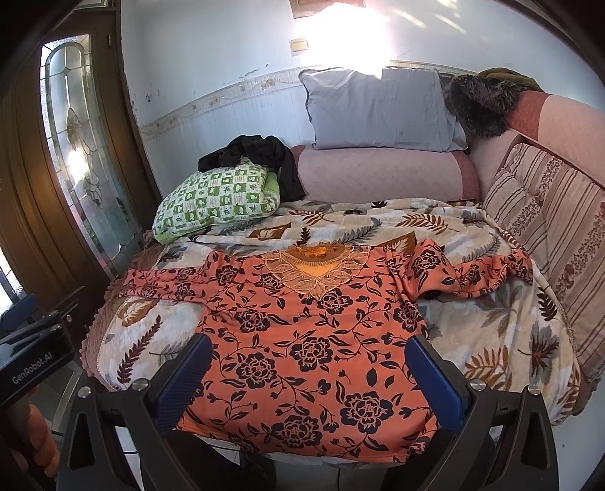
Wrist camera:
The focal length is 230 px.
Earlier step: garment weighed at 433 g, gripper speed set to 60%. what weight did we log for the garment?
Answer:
The garment was logged at 433 g.
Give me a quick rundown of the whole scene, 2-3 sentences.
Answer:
An orange garment with dark floral print is spread out on a leaf-print cover, with two dark gripper jaws in front of it. Behind it are a green and white checked pillow, a dark cloth, a grey pillow and pink and striped cushions. A wooden door with decorative glass is on the left, and the wall behind is pale.
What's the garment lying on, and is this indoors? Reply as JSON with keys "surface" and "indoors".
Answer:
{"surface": "leaf-print cover", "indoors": true}
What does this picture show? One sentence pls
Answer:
A floral orange garment laid flat with its sleeves spread out on a patterned cover, with cushions and pillows behind it and gripper jaws in the foreground.
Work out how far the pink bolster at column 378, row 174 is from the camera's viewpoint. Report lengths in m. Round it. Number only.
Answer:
0.75
